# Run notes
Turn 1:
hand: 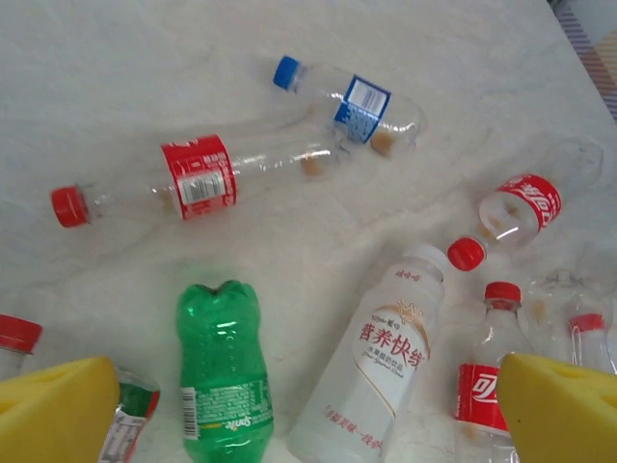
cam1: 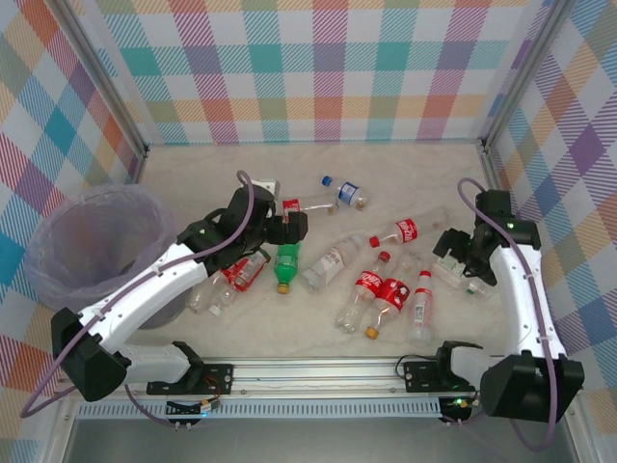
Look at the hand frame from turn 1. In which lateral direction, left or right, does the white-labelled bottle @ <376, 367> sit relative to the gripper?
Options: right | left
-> right
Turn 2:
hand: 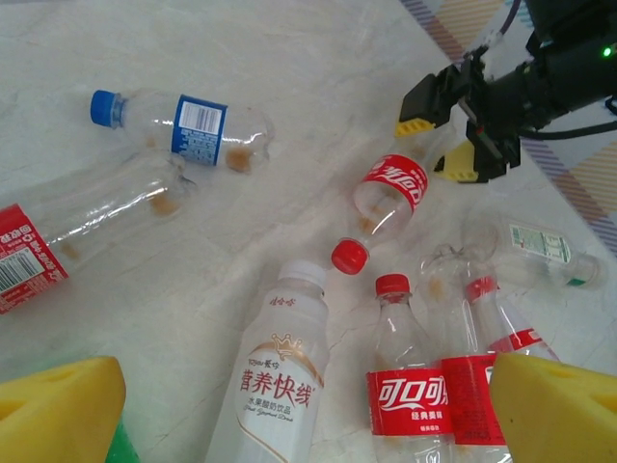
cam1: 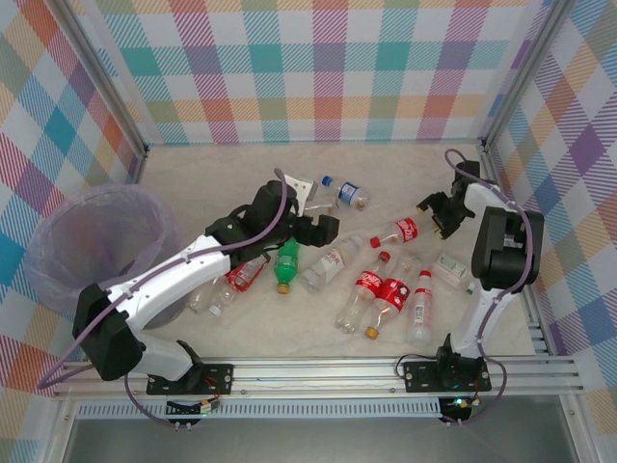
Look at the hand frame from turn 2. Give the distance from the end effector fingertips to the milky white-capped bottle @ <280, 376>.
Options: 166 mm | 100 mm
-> 166 mm
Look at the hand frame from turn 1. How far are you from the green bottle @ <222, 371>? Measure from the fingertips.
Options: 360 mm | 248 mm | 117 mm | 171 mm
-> 171 mm
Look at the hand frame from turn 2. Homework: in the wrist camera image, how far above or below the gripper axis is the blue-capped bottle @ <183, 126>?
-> up by 13 mm
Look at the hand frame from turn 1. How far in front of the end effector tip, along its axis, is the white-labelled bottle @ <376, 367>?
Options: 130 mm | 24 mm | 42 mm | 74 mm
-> 130 mm
